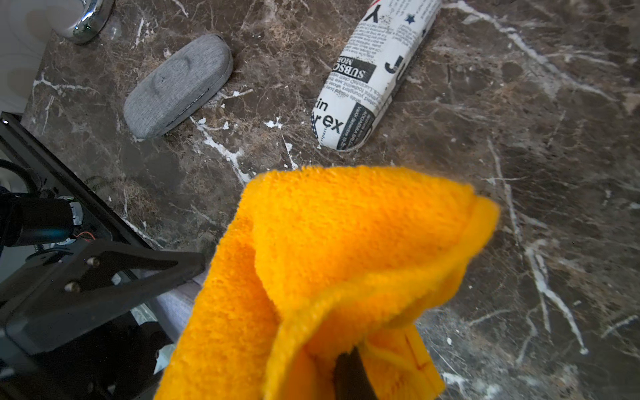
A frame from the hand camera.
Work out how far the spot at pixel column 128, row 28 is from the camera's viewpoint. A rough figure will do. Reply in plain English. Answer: The image puts the spot at pixel column 128, row 28 at a depth of 35 cm.
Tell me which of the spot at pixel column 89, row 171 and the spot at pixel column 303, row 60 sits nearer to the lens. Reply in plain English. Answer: Of the spot at pixel column 89, row 171 and the spot at pixel column 303, row 60, the camera is closer to the spot at pixel column 303, row 60.
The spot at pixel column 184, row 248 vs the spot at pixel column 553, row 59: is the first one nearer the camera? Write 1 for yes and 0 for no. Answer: 0
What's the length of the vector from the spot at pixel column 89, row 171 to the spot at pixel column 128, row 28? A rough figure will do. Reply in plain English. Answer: The estimated distance from the spot at pixel column 128, row 28 to the spot at pixel column 89, row 171 is 22 cm.
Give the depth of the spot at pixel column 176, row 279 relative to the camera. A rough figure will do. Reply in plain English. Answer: The estimated depth of the spot at pixel column 176, row 279 from the camera is 14 cm.
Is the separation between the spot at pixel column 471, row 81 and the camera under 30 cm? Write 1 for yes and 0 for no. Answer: 1
